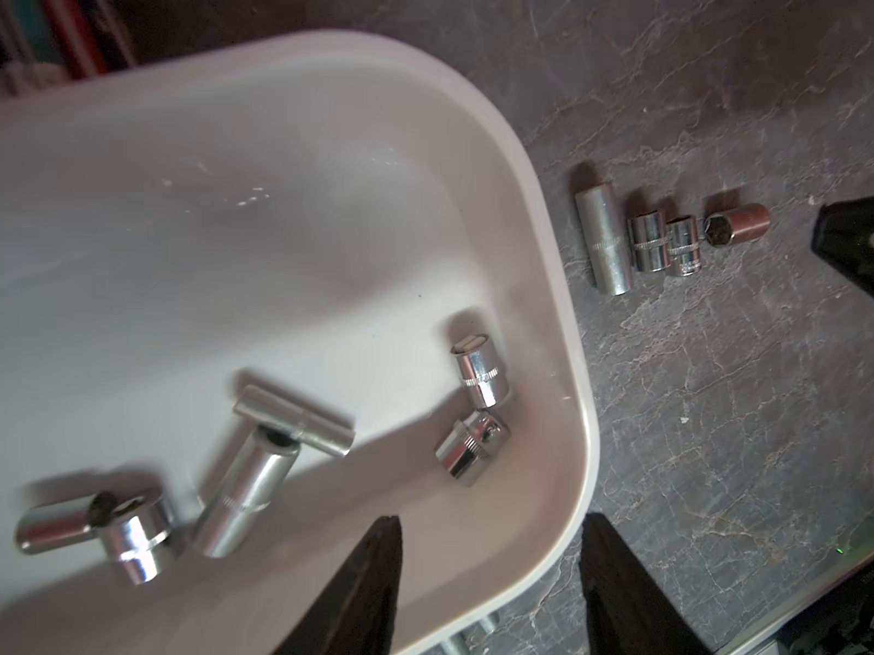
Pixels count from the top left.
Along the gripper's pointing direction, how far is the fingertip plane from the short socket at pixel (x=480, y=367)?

roughly 7.9 centimetres

